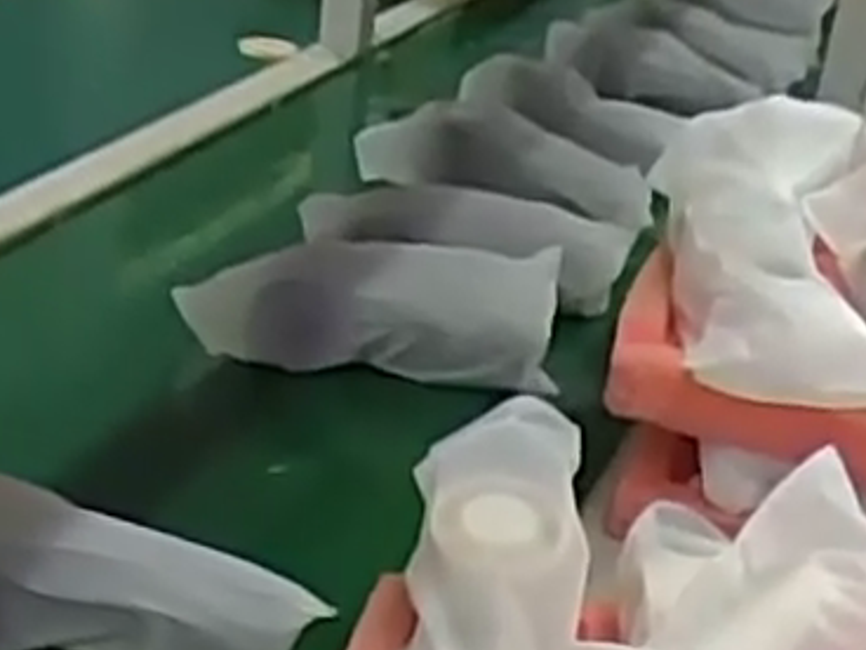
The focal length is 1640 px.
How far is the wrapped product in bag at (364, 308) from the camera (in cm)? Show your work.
Edges: (172, 300), (554, 323)
Real size ≈ 21.1 cm
Size in pixels = √((554 - 172)² + (323 - 300)²) = 383 px
Depth = focal length · real size / size in pixels = 1640 · 21.1 / 383 = 90.3 cm
